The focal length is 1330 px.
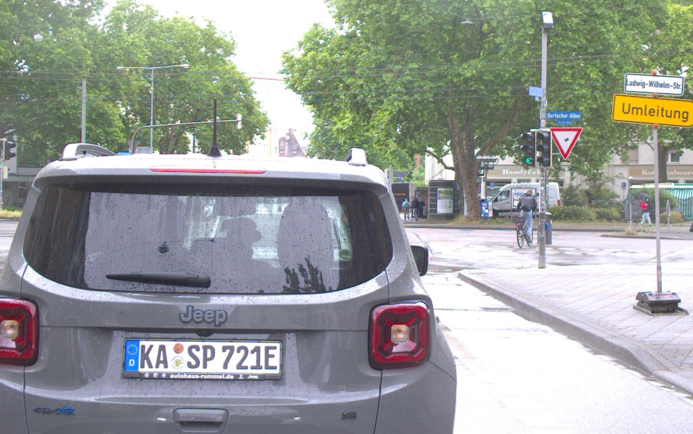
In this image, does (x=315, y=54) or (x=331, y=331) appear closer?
(x=331, y=331)

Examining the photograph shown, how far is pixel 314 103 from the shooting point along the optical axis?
7480 cm

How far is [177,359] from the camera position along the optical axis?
433 cm

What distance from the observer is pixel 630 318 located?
1609cm

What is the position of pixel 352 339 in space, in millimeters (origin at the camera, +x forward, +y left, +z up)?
(4377, -21, -402)

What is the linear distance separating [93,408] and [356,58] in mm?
69739

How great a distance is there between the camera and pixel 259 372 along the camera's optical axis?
436 cm

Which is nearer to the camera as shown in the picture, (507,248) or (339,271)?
(339,271)

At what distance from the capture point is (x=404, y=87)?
2790 inches

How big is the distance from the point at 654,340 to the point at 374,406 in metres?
9.86

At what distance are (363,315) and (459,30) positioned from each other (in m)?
71.0

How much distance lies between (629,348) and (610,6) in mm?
60506

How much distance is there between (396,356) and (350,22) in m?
71.9

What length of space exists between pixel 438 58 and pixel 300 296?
68.8 m

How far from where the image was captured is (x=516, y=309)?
19.3 meters

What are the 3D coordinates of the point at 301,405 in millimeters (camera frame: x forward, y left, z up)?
(4350, 148, -611)

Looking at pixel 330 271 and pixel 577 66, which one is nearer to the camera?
pixel 330 271

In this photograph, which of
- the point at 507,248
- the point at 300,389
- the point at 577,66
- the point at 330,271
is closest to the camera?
the point at 300,389

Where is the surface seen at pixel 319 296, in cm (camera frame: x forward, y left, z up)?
(443, 9, -26)

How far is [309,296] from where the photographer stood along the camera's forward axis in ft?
14.4

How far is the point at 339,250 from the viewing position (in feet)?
14.5

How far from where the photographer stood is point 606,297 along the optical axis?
1947 cm

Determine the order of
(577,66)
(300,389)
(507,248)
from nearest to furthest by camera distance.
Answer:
(300,389) → (507,248) → (577,66)
